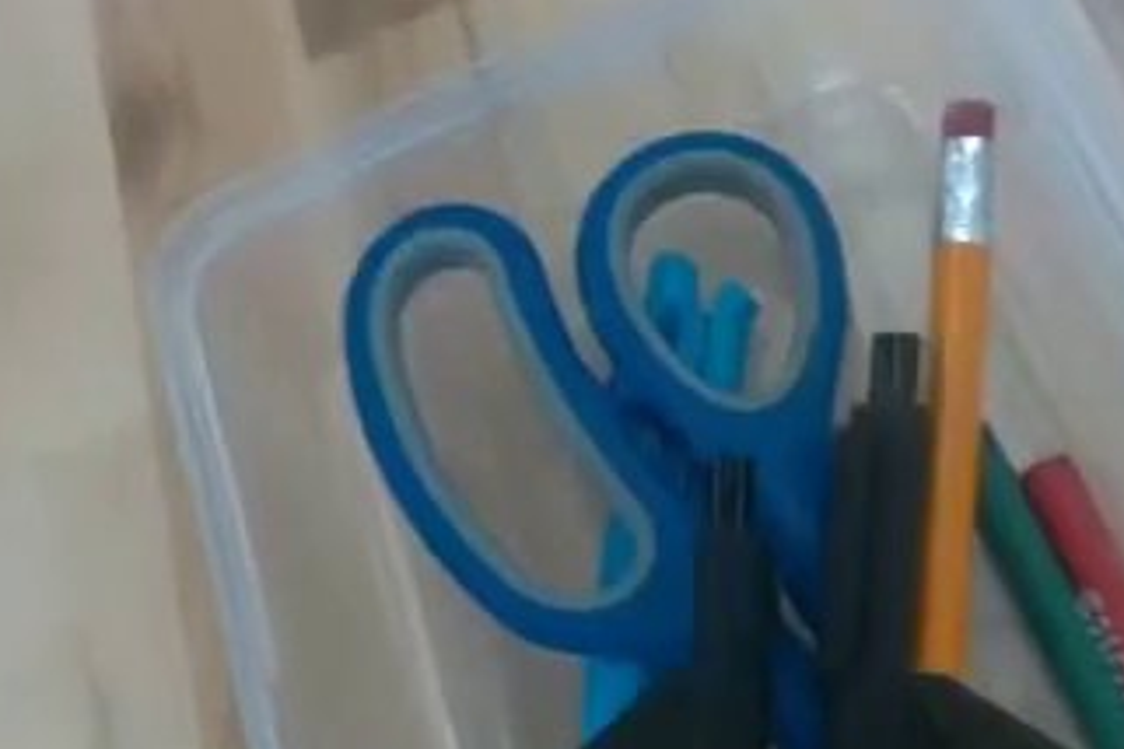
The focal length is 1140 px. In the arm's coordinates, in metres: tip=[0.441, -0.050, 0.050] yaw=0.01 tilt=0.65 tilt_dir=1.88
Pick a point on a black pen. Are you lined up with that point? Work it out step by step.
Black pen: at (873, 586)
Spot straight below the gripper: (847, 746)
Gap right in the image ≈ 0.004 m
Gap up in the image ≈ 0.020 m
Image right, in the arm's axes = (cos(yaw), sin(yaw)) = (cos(0.01), sin(0.01)) = (1.000, 0.010)
Image up, in the arm's axes = (-sin(yaw), cos(yaw)) = (-0.010, 1.000)
Move = gap right · image right + gap up · image up = 0.004 · (1.000, 0.010) + 0.020 · (-0.010, 1.000) = (0.004, 0.020) m
Target = tip + move = (0.441, -0.050) + (0.004, 0.020) = (0.445, -0.030) m
Length of the move = √(0.004² + 0.020²) = 0.02040 m
Lined up (within 0.02 m)? 0.02040 ≥ 0.02, so no
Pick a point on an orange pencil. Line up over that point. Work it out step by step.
Orange pencil: at (950, 442)
Spot straight below the gripper: (847, 746)
Gap right in the image ≈ 0.015 m
Gap up in the image ≈ 0.039 m
Image right, in the arm's axes = (cos(yaw), sin(yaw)) = (cos(0.01), sin(0.01)) = (1.000, 0.010)
Image up, in the arm's axes = (-sin(yaw), cos(yaw)) = (-0.010, 1.000)
Move = gap right · image right + gap up · image up = 0.015 · (1.000, 0.010) + 0.039 · (-0.010, 1.000) = (0.015, 0.039) m
Target = tip + move = (0.441, -0.050) + (0.015, 0.039) = (0.456, -0.011) m
Length of the move = √(0.015² + 0.039²) = 0.042 m
Already lined up (within 0.02 m)? 0.042 ≥ 0.02, so no
